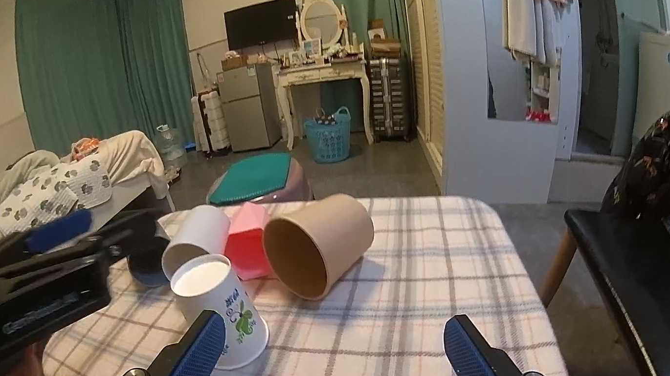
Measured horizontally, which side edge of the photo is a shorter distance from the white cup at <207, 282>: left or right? left
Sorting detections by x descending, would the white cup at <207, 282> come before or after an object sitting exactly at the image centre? after
